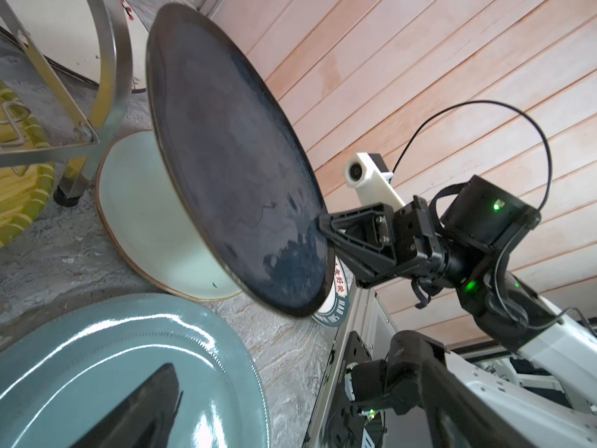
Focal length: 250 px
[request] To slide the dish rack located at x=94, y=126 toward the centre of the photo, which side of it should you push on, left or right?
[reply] left
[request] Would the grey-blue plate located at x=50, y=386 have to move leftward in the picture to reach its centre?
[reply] no
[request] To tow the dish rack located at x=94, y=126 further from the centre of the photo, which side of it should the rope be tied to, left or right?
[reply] left
